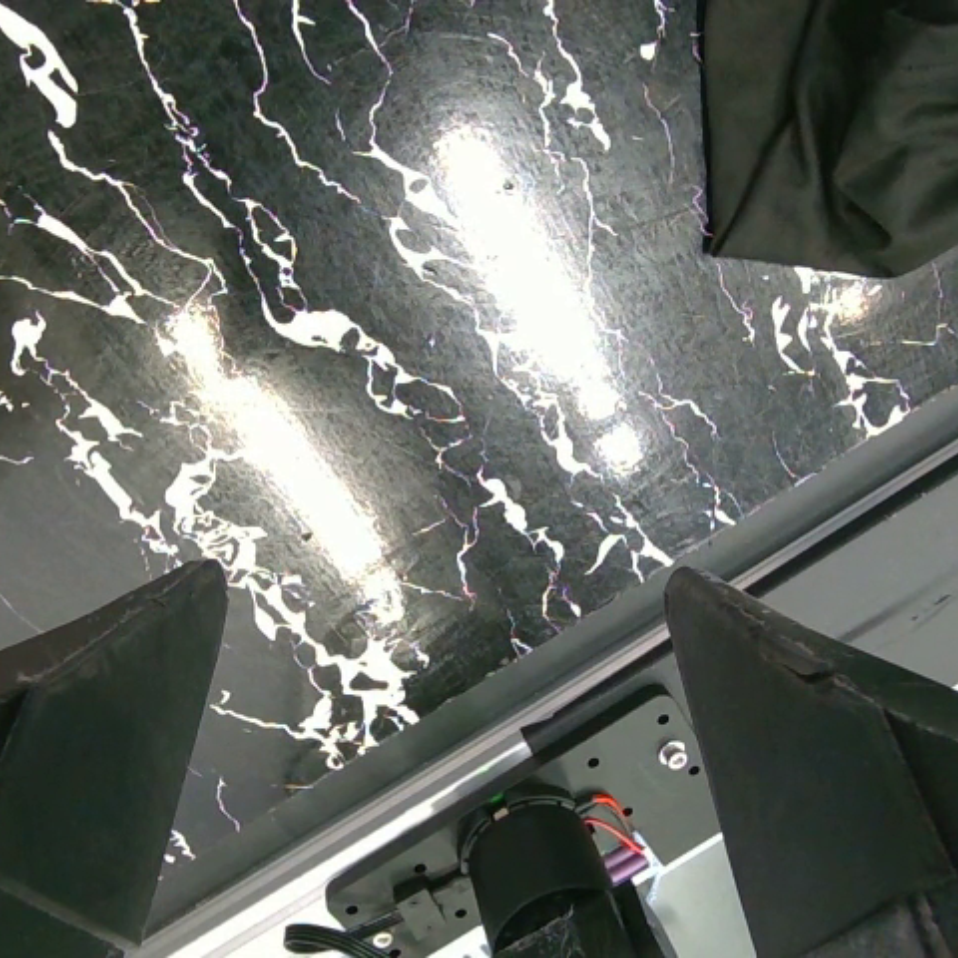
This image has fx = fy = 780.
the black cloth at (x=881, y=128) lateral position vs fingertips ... 14.7cm right
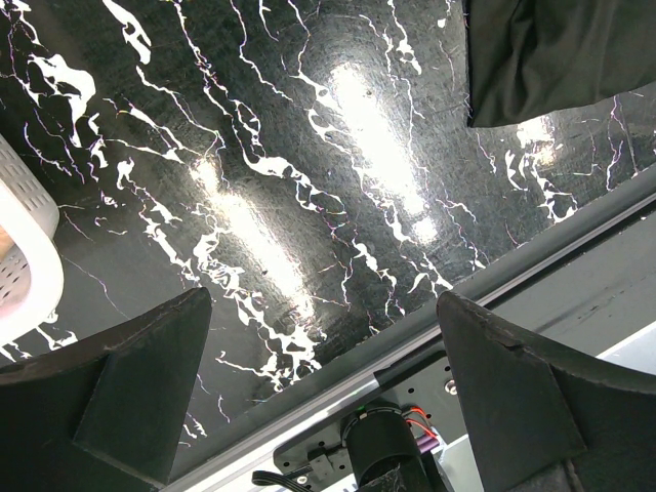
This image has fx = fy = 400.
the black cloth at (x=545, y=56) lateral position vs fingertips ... 15.6cm right
